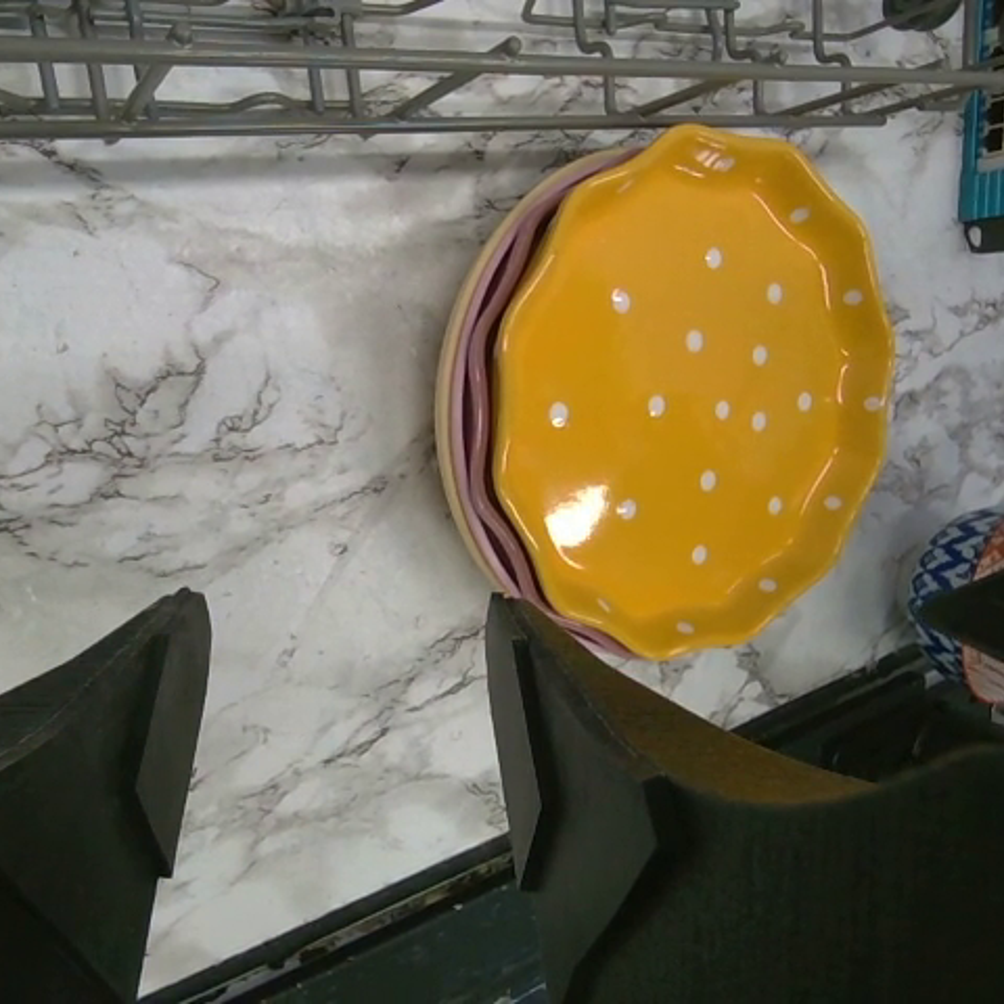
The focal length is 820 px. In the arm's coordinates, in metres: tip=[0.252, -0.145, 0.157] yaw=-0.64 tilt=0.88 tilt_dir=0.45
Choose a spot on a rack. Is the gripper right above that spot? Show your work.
Rack: at (699, 42)
Where the gripper would land: (152, 522)
Gap right in the image: about 0.239 m
Gap up in the image: about 0.197 m
Image right, in the arm's axes = (cos(yaw), sin(yaw)) = (cos(-0.64), sin(-0.64)) = (0.802, -0.597)
Image up, in the arm's axes = (-sin(yaw), cos(yaw)) = (0.597, 0.802)
Move = gap right * image right + gap up * image up = 0.239 * (0.802, -0.597) + 0.197 * (0.597, 0.802) = (0.309, 0.015) m
New position = tip + move = (0.252, -0.145) + (0.309, 0.015) = (0.561, -0.130) m
Length of the move = sqrt(0.309^2 + 0.015^2) = 0.309 m
Lined up (within 0.02 m)? 0.309 >= 0.02, so no
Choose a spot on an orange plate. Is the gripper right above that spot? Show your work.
Orange plate: at (695, 346)
Where the gripper would land: (152, 522)
Gap right in the image: about 0.197 m
Gap up in the image: about 0.062 m
Image right, in the arm's axes = (cos(yaw), sin(yaw)) = (cos(-0.64), sin(-0.64)) = (0.802, -0.597)
Image up, in the arm's axes = (-sin(yaw), cos(yaw)) = (0.597, 0.802)
Move = gap right * image right + gap up * image up = 0.197 * (0.802, -0.597) + 0.062 * (0.597, 0.802) = (0.195, -0.068) m
New position = tip + move = (0.252, -0.145) + (0.195, -0.068) = (0.447, -0.213) m
Length of the move = sqrt(0.195^2 + (-0.068)^2) = 0.207 m
Lined up (within 0.02 m)? 0.207 >= 0.02, so no
